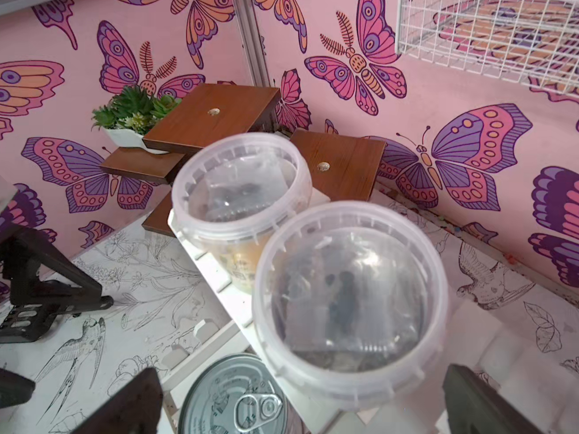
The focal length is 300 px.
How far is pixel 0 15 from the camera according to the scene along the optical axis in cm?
47.1

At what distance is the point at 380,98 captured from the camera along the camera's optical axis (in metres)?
0.532

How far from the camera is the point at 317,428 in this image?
0.433 feet

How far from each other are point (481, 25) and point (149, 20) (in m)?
0.575

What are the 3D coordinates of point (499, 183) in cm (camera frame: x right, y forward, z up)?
(31.7, 43.3, 4.7)

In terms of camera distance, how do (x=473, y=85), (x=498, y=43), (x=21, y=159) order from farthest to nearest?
(x=21, y=159)
(x=473, y=85)
(x=498, y=43)

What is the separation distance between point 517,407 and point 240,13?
0.779 metres

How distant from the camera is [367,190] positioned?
38.6 centimetres

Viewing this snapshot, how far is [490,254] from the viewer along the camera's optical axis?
1.596ft

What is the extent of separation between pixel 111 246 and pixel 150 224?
88 millimetres

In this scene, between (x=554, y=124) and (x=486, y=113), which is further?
(x=486, y=113)

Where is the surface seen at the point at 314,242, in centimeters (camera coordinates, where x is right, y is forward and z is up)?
(1.0, 11.6, -0.9)

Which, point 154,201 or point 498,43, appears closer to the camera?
point 498,43

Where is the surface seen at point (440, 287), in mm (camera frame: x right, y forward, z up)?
(49, 93, -21)

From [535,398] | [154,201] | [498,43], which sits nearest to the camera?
[535,398]

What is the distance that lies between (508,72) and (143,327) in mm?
629

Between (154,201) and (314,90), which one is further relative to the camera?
(154,201)

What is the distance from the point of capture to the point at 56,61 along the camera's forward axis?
534 mm

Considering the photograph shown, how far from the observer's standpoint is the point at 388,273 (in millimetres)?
104

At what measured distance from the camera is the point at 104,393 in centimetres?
44.8

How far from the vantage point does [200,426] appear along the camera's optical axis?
0.203 metres

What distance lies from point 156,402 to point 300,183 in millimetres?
93

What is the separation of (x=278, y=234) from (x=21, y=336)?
603 millimetres
